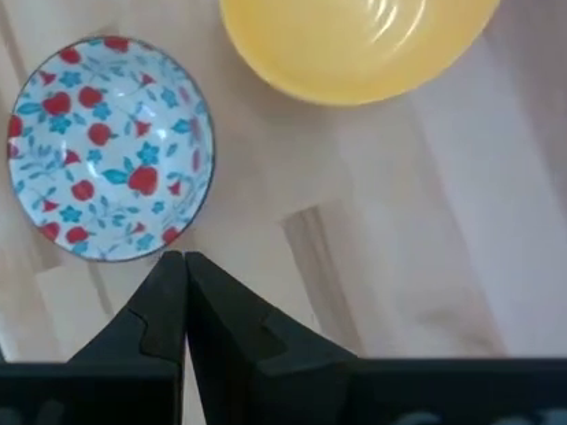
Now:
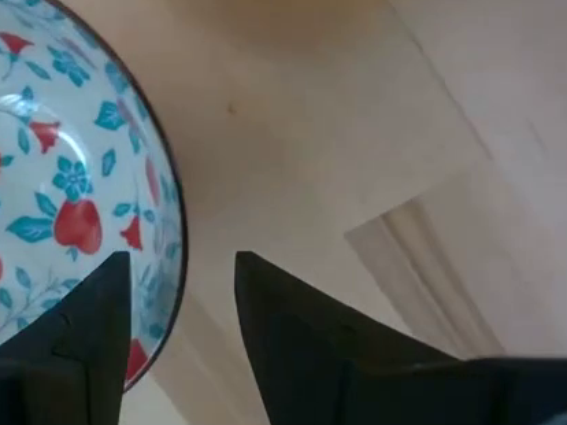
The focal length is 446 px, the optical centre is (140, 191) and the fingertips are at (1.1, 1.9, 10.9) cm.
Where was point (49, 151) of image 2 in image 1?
[140, 137]
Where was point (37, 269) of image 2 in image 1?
[113, 198]
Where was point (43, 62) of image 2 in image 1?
[156, 92]
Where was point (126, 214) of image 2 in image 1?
[174, 178]
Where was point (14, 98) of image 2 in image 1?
[131, 105]
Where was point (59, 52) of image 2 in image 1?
[168, 90]
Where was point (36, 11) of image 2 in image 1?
[174, 73]
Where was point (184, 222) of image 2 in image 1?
[208, 187]
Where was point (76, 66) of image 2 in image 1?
[173, 98]
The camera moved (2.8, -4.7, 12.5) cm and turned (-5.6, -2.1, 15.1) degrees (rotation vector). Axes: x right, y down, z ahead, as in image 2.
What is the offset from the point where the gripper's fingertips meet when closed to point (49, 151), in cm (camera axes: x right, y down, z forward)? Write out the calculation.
In image 1: (140, 137)
Lens distortion: small
With the camera's turn undone = (140, 137) rotated by (5.6, 2.1, -15.1) degrees = (136, 92)
Disparity in x = 136 - 49 = 87 px
Pixels from centre = 136 - 140 = -4 px
Depth = (focal length · move right - pixels from centre · move ahead) / disparity = (446 · 2.8 - (-4) · 12.5) / 87 = (1248.8 - (-50)) / 87 = 1298.8 / 87 = 14.9 cm
Right of the camera = (x - centre x) · depth / focal length = (49 - 140) · 14.9 / 446 = -3.0 cm
Down from the camera = (y - centre y) · depth / focal length = (151 - 191) · 14.9 / 446 = -1.3 cm
Offset = (right, down, depth) - fingertips = (-3.0, -1.3, 14.9) - (1.1, 1.9, 10.9) = (-4.1, -3.2, 4.0) cm
Between the fingers? no
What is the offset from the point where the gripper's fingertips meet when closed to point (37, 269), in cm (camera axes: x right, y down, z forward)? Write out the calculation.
In image 1: (113, 198)
Lens distortion: small
With the camera's turn undone = (113, 198) rotated by (5.6, 2.1, -15.1) degrees = (126, 160)
Disparity in y = 160 - 269 = -109 px
Pixels from centre = 160 - 191 = -31 px
Depth = (focal length · move down - pixels from centre · move ahead) / disparity = (446 · (-4.7) - (-31) · 12.5) / (-109) = (-2096.2 - (-387.5)) / (-109) = -1708.7 / (-109) = 15.7 cm
Right of the camera = (x - centre x) · depth / focal length = (37 - 140) · 15.7 / 446 = -3.6 cm
Down from the camera = (y - centre y) · depth / focal length = (269 - 191) · 15.7 / 446 = 2.7 cm
Offset = (right, down, depth) - fingertips = (-3.6, 2.7, 15.7) - (1.1, 1.9, 10.9) = (-4.7, 0.8, 4.8) cm
Between the fingers? no
